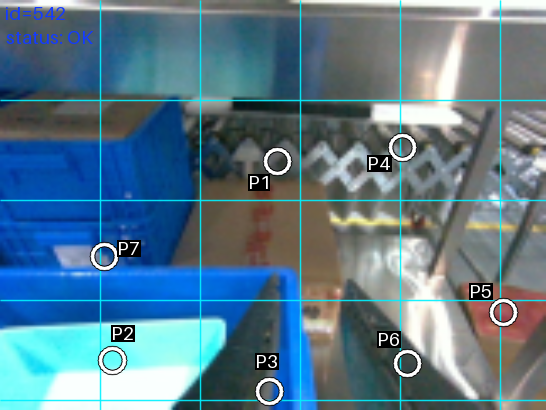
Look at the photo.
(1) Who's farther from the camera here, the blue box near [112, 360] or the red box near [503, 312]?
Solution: The red box is farther.
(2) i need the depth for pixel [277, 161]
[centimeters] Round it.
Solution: Its depth is about 110 cm.
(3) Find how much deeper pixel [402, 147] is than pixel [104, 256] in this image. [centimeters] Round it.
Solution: 42 cm.
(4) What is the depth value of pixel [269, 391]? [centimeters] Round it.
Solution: 8 cm from the camera.
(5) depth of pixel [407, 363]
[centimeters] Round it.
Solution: I'd say 7 cm.
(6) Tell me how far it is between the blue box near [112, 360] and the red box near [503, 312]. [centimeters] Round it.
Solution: The distance is about 99 cm.
